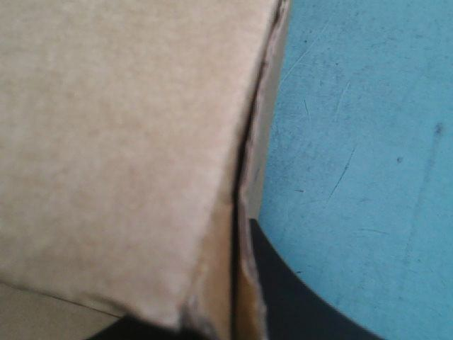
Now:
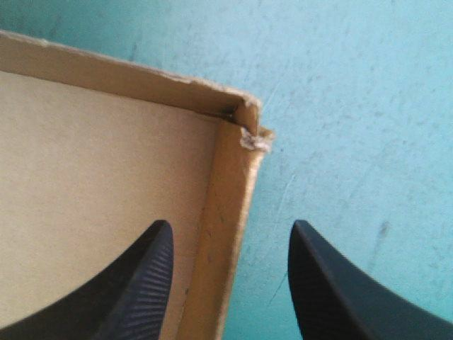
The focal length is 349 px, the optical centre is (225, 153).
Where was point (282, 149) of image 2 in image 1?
[337, 63]
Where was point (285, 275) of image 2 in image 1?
[346, 168]
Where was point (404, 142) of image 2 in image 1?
[446, 57]
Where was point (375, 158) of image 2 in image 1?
[421, 69]
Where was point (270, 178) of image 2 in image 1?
[328, 86]
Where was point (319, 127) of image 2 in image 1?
[368, 46]
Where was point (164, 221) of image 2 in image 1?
on the gripper
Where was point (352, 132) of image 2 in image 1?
[398, 49]
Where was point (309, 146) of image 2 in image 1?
[361, 60]
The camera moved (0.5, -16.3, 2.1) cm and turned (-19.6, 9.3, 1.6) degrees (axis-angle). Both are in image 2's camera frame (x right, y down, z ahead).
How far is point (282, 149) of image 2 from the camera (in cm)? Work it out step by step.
In image 1: (337, 63)
Lens distortion: small
With the camera's turn undone = (337, 63) rotated by (19.6, -9.3, -1.6) degrees = (285, -79)
Disparity in y = -79 − 149 = -228 px
Pixels from centre = -79 − 153 = -232 px
Depth = (focal length × move down − pixels from centre × move ahead) / disparity = (349 × (-16.3) − (-232) × 2.1) / (-228) = (-5688.7 − (-487.2)) / (-228) = -5201.5 / (-228) = 22.8 cm
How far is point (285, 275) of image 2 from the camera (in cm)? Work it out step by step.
In image 1: (346, 168)
Lens distortion: small
With the camera's turn undone = (346, 168) rotated by (19.6, -9.3, -1.6) degrees = (288, 44)
Disparity in y = 44 − 275 = -231 px
Pixels from centre = 44 − 153 = -109 px
Depth = (focal length × move down − pixels from centre × move ahead) / disparity = (349 × (-16.3) − (-109) × 2.1) / (-231) = (-5688.7 − (-228.9)) / (-231) = -5459.8 / (-231) = 23.6 cm
